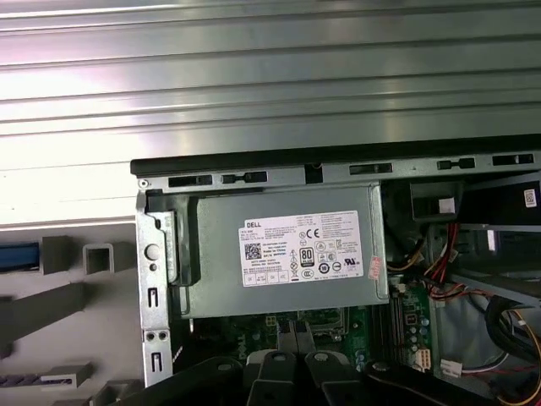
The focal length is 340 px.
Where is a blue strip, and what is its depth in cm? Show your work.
Location: (19, 256)
Endpoints: (18, 243), (20, 270)
Size in the image = √((20 − 18)² + (270 − 243)²) = 27 px
Actual size ≈ 2.5 cm
Depth = focal length × actual size / size in the image = 340 × 2.5 / 27 = 31.5 cm
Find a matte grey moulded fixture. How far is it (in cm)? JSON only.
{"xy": [76, 304], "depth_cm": 34.8}
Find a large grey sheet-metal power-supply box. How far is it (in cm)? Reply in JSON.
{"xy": [283, 263], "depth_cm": 21.4}
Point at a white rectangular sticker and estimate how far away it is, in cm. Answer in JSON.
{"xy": [303, 248], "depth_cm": 21.4}
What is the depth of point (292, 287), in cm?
21.3
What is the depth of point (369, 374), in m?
0.104
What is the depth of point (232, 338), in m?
0.349
